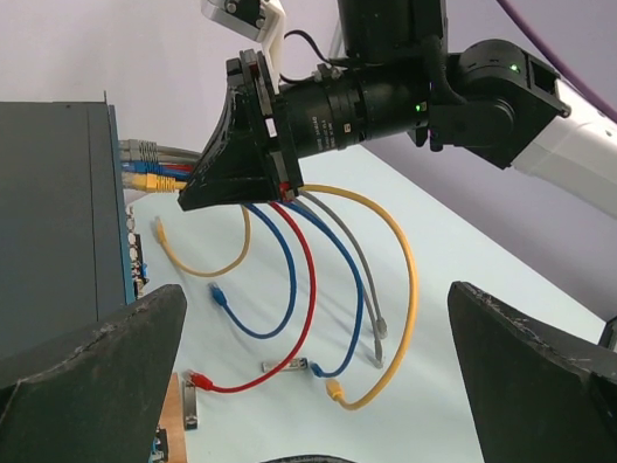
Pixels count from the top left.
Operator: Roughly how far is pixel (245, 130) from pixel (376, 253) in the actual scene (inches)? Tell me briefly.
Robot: Roughly 19.1 inches in a straight line.
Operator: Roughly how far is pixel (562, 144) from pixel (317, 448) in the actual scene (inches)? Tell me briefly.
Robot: Roughly 16.6 inches in a straight line.
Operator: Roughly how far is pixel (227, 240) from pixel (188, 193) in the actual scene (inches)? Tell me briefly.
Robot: Roughly 13.7 inches in a straight line.
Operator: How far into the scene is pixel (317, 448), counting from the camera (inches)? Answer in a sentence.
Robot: The camera is 21.2 inches from pixel (317, 448).
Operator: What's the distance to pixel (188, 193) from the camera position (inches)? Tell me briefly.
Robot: Depth: 14.4 inches.
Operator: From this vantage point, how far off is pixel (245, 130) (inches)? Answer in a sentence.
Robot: I'd say 12.8 inches.
